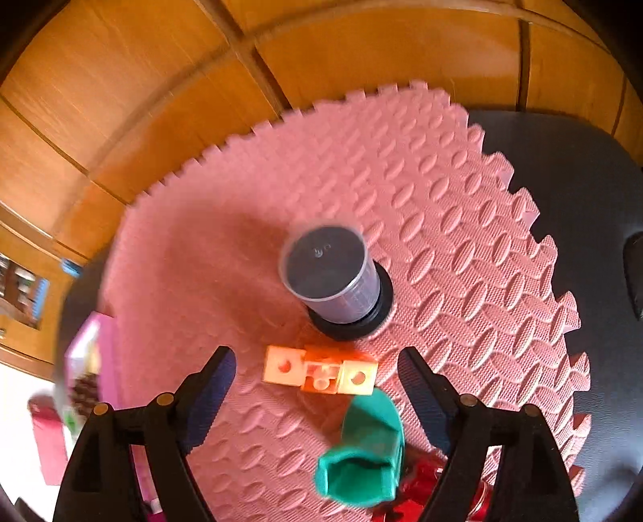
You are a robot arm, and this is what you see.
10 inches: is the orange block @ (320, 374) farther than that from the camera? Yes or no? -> no
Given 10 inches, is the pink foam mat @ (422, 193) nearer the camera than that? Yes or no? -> yes
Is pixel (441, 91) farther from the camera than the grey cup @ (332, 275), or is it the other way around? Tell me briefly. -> pixel (441, 91)
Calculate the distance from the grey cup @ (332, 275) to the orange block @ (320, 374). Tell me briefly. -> Estimated: 2.1 inches.
